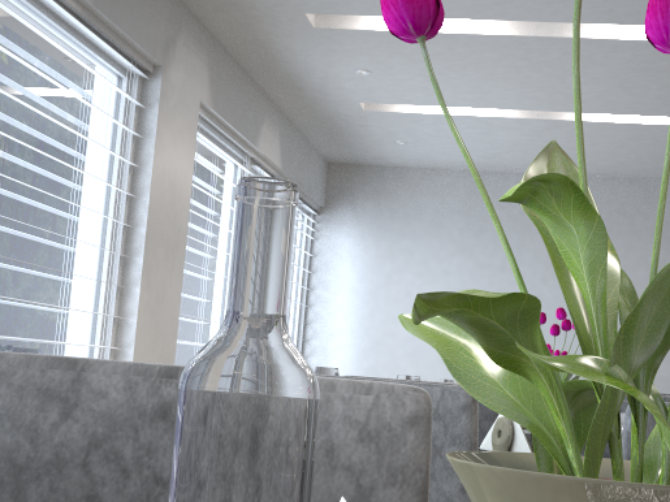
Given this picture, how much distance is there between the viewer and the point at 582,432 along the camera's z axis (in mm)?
323

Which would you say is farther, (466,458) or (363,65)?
(363,65)

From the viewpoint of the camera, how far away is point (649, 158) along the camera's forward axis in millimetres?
8326

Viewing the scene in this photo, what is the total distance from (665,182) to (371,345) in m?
9.13

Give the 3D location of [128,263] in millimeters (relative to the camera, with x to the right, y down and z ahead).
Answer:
(-950, 57, 5330)

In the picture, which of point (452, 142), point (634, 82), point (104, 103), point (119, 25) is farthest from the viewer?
point (452, 142)

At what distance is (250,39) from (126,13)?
135 cm

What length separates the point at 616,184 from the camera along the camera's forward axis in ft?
30.2

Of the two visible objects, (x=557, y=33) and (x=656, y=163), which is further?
(x=656, y=163)

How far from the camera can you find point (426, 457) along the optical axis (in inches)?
34.4

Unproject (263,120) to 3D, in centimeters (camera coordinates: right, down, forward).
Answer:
(-45, -83, 736)

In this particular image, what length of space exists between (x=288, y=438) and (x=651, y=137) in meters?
7.61

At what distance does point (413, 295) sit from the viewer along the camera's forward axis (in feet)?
30.8

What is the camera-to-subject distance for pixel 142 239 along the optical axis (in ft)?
17.5

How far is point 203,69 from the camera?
6.04 m

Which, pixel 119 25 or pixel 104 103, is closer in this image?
pixel 119 25

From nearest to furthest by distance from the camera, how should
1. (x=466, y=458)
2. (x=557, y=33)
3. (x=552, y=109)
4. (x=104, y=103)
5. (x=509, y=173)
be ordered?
1. (x=466, y=458)
2. (x=104, y=103)
3. (x=557, y=33)
4. (x=552, y=109)
5. (x=509, y=173)

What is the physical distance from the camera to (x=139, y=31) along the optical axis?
509cm

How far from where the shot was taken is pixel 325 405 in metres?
0.88

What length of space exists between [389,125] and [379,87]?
3.39 feet

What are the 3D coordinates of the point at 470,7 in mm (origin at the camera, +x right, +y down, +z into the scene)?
(630, -1135, 5336)

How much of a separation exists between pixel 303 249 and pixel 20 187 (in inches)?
205

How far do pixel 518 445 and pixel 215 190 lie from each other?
5.15 m
